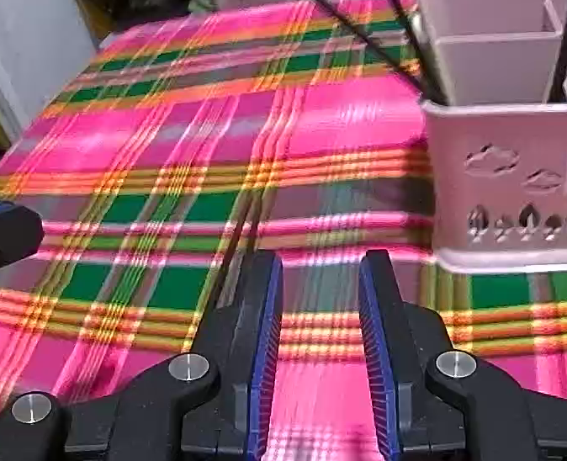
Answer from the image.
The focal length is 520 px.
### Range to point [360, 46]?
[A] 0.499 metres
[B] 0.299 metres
A

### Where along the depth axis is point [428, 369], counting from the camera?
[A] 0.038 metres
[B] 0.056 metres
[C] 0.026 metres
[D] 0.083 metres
D

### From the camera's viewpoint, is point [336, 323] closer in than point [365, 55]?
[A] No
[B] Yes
B

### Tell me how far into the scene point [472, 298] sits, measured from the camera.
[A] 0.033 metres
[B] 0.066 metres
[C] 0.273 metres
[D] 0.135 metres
C

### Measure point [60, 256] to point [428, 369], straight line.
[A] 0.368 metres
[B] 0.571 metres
A

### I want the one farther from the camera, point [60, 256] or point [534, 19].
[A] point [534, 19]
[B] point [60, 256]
B

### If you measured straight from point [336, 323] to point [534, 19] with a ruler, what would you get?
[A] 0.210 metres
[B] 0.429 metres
A

